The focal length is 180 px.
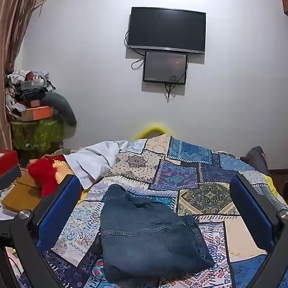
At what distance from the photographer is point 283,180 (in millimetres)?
1740

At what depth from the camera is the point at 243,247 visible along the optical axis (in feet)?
1.25

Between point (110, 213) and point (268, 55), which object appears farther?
point (268, 55)

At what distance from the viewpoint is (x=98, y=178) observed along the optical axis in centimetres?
78.6

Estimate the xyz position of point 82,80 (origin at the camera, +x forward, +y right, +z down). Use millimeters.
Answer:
(1722, -651, -647)

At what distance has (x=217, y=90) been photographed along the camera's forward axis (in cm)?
164.3

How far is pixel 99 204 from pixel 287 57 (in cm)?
233.8

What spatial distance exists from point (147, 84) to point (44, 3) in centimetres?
174.5

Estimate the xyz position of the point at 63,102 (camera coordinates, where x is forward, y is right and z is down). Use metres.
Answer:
(1.615, -0.804, -0.390)

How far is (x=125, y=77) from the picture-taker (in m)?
1.69

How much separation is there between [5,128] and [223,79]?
2254 millimetres

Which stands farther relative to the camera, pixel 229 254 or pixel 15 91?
pixel 15 91

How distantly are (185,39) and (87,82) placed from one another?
1.07 m

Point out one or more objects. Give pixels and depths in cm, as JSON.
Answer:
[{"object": "small screen", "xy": [164, 67], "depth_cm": 155.4}]

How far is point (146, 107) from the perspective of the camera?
176.6 centimetres

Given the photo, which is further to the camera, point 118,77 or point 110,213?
point 118,77

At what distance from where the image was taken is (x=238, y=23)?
139.2 centimetres

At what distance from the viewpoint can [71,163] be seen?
0.75 meters
